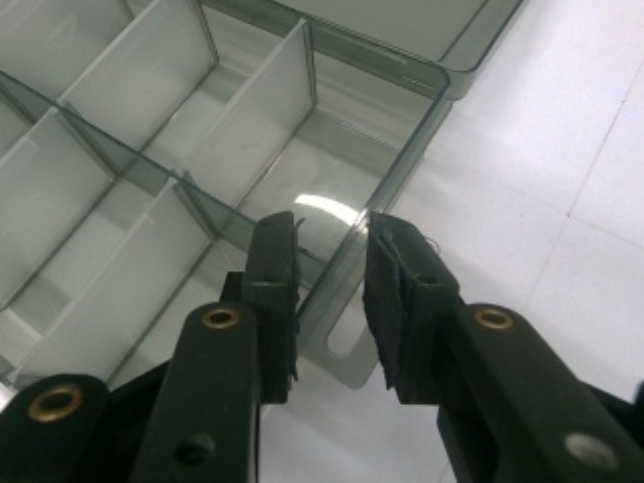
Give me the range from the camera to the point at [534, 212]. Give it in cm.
The depth is 14.9 centimetres.
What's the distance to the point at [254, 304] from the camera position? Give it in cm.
7.5 centimetres from the camera.
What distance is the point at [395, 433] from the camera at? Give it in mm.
Roughly 126 millimetres.
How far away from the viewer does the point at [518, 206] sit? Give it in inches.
About 5.9 inches from the camera.
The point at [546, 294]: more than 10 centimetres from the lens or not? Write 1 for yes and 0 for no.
1
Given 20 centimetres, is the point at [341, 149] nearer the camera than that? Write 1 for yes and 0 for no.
1
